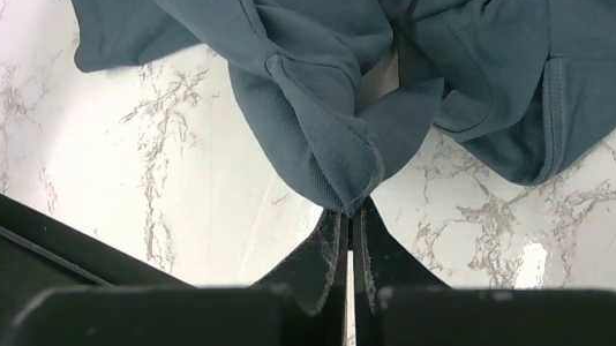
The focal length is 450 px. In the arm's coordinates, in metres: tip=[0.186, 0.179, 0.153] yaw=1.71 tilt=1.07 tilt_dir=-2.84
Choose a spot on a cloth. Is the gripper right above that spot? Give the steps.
Cloth: at (538, 8)
Going straight down, the gripper lands at: (417, 215)
Gap right in the picture ≈ 0.075 m
Gap up in the picture ≈ 0.107 m
Picture right, in the arm's axes = (cos(yaw), sin(yaw)) = (cos(1.71), sin(1.71)) = (-0.139, 0.990)
Picture up, in the arm's axes = (-sin(yaw), cos(yaw)) = (-0.990, -0.139)
Move = gap right × picture right + gap up × picture up = 0.075 × (-0.139, 0.990) + 0.107 × (-0.990, -0.139) = (-0.116, 0.059) m
Target = tip + move = (0.186, 0.179) + (-0.116, 0.059) = (0.070, 0.238) m
Distance to move = √((-0.116)² + 0.059²) = 0.130 m
Lined up (within 0.02 m)? 0.130 ≥ 0.02, so no
